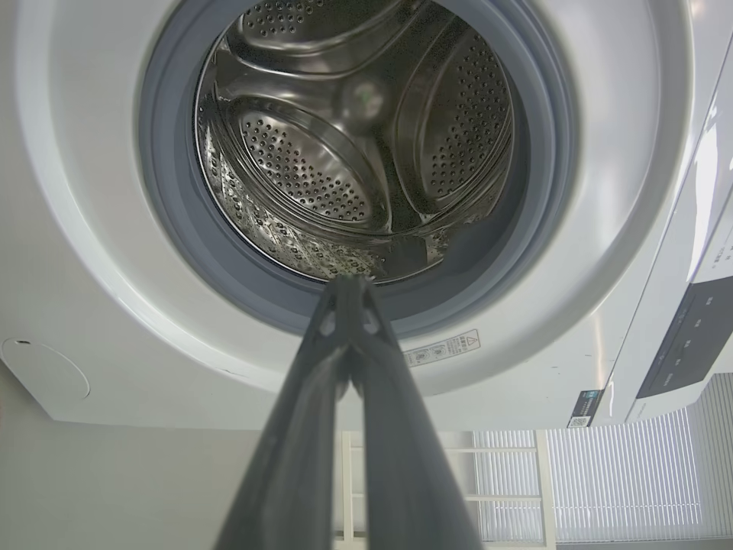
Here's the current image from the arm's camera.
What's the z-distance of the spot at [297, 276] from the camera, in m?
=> 0.438
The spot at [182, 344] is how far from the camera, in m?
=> 0.398
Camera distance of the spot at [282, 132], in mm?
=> 666
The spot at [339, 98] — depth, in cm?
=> 62.4
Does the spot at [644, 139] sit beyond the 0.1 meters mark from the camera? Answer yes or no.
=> yes
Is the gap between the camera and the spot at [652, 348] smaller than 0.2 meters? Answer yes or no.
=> no
